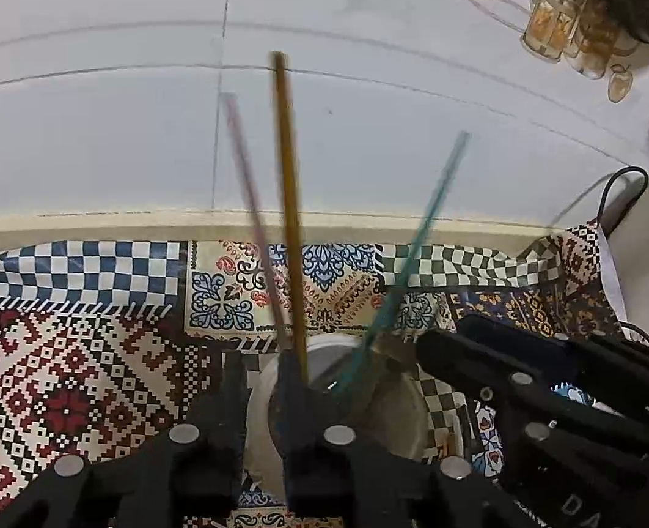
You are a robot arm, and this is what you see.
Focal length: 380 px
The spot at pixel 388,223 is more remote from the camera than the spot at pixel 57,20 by 20.6 centimetres.
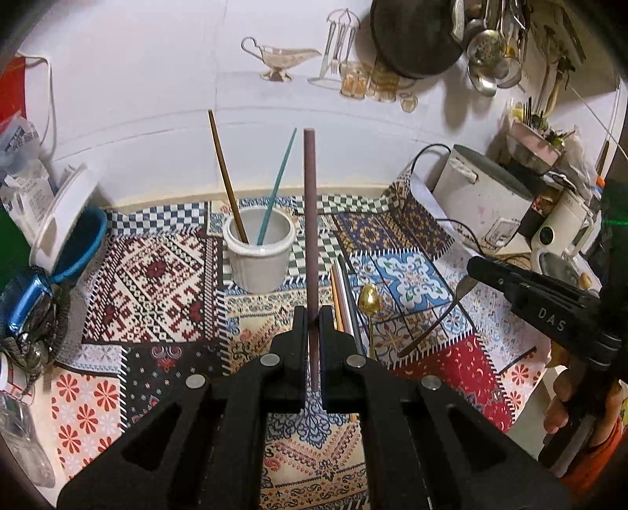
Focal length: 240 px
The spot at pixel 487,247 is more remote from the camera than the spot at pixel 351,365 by 38.2 centimetres.
